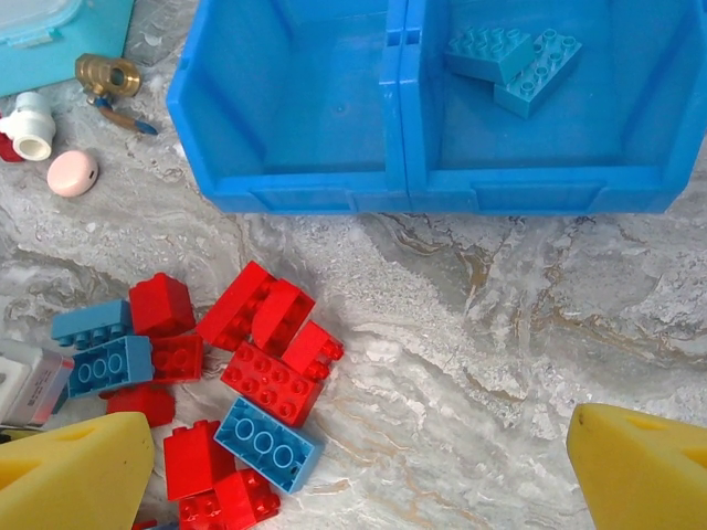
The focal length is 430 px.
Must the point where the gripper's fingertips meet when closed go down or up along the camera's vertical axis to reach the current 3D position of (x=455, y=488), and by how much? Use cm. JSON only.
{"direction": "down", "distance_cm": 9.8}

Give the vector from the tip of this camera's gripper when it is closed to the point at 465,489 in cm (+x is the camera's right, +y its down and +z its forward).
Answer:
(6.5, 9.8, 16.1)

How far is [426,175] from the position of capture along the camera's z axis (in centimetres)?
26.7

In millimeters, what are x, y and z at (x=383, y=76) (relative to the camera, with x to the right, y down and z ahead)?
(16, -104, 237)

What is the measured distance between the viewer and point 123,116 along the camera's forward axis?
0.425m

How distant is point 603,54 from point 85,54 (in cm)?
49.4

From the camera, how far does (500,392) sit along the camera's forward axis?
26.9 cm

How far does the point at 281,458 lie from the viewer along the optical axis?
0.271m

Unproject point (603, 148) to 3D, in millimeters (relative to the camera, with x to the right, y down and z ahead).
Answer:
(177, -84, 305)

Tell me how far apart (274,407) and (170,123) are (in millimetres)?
311

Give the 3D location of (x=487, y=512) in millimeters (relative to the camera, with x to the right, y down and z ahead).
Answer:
(77, 143, 247)

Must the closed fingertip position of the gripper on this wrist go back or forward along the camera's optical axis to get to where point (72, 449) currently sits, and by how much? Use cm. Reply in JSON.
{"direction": "back", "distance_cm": 2.1}

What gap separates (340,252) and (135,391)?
0.577ft

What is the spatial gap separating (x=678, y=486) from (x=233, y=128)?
1.093 ft

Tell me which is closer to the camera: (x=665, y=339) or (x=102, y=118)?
(x=665, y=339)

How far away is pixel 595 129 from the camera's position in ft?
1.023

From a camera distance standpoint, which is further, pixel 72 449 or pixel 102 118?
pixel 102 118

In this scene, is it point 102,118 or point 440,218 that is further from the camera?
point 102,118

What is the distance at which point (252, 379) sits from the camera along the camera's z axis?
0.952 feet

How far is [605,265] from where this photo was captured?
0.916 feet

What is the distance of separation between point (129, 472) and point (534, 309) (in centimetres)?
25.4

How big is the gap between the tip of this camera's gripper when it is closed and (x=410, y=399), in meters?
0.198

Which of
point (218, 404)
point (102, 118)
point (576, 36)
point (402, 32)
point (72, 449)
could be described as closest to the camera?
point (72, 449)

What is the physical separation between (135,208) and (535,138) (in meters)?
0.353

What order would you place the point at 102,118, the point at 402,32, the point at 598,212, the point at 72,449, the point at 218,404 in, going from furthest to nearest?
1. the point at 102,118
2. the point at 218,404
3. the point at 598,212
4. the point at 402,32
5. the point at 72,449

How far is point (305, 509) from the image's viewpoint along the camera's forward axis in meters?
0.273

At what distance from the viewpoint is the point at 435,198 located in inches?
10.91
